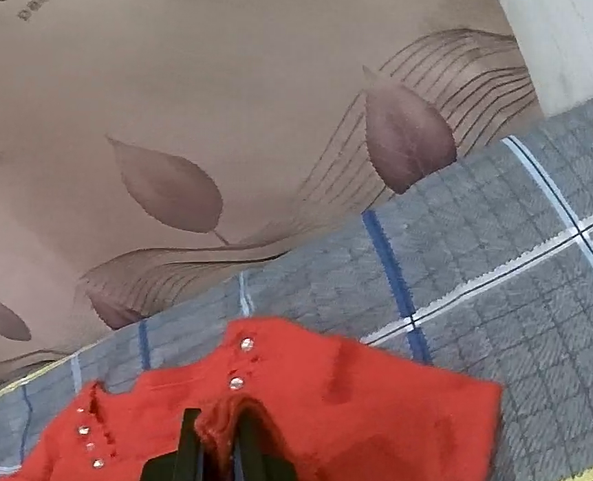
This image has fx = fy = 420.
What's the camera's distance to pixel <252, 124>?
About 238 mm.
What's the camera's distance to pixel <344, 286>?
About 250 mm.
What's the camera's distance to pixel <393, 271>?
About 236 mm.
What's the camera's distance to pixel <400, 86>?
About 235 mm.
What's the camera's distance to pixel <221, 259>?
About 308 mm.
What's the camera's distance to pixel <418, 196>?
About 252 mm.
